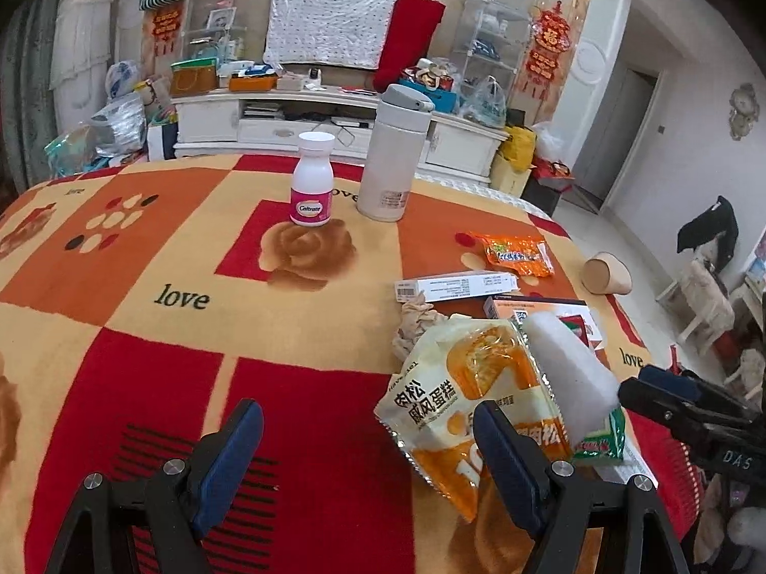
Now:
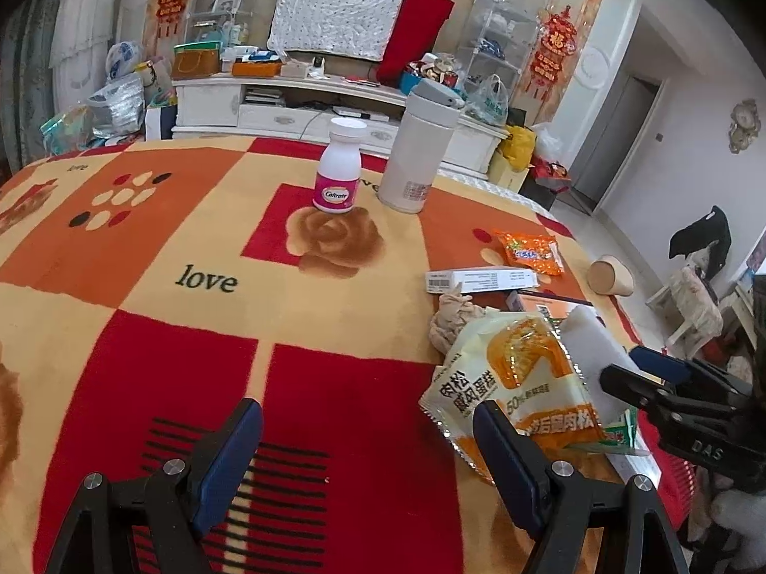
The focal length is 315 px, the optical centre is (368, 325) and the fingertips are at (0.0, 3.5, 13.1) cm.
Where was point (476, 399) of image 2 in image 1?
[432, 411]
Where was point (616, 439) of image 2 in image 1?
[600, 450]
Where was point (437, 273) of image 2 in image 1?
[405, 282]
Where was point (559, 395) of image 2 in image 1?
[524, 408]
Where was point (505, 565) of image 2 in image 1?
out of view
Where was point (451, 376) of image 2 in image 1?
[406, 385]
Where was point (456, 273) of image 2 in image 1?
[421, 281]
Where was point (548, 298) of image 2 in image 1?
[531, 301]
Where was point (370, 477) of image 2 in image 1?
[319, 485]
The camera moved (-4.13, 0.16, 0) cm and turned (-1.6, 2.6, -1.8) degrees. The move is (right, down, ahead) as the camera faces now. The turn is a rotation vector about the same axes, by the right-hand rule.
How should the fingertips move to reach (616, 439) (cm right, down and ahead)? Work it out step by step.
In image 1: (600, 450)
Lens distortion: too large to triangulate
Depth by eye ≈ 18.0 cm
Right of the camera ≈ 19.9 cm
Down from the camera ≈ 9.1 cm
From the fingertips = (right, down, depth) - fingertips = (19.9, 9.1, 18.0) - (0.0, 3.5, 13.1) = (19.9, 5.6, 4.9) cm
Would closing now pinch that exact spot? no
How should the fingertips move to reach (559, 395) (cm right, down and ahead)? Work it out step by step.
In image 1: (524, 408)
Lens distortion: too large to triangulate
Depth by eye ≈ 16.4 cm
Right of the camera ≈ 11.8 cm
Down from the camera ≈ 4.3 cm
From the fingertips = (right, down, depth) - fingertips = (11.8, 4.3, 16.4) - (0.0, 3.5, 13.1) = (11.8, 0.8, 3.3) cm
Would closing now pinch that exact spot? no
